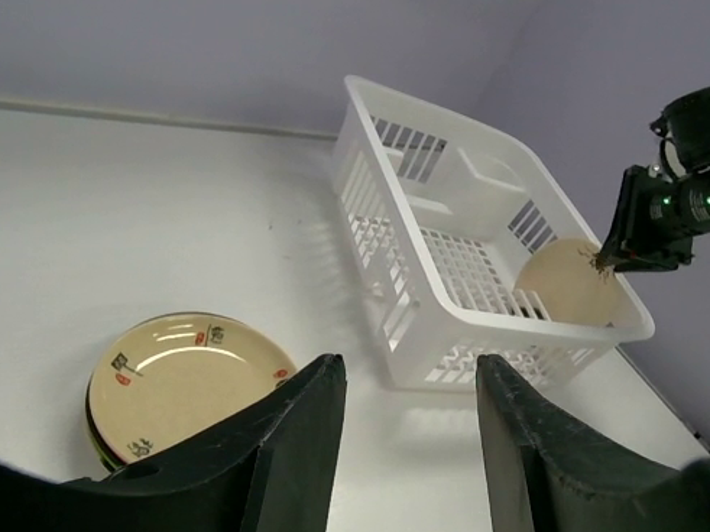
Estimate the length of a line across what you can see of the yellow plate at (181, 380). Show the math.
True span ≈ 14.5 cm
Edges: (87, 419), (259, 333)
Span in pixels = √((259 − 87)² + (419 − 333)²) = 192 px
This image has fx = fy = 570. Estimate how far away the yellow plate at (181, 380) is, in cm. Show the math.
Distance from the camera = focal length × true span / span in pixels = 570 × 14.5 / 192 = 43.0 cm
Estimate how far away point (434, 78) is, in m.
0.946
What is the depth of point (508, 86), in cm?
100.2
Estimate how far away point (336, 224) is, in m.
0.726
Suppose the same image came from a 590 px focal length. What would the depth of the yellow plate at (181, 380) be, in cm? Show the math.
Distance from the camera = focal length × true span / span in pixels = 590 × 14.5 / 192 = 44.6 cm
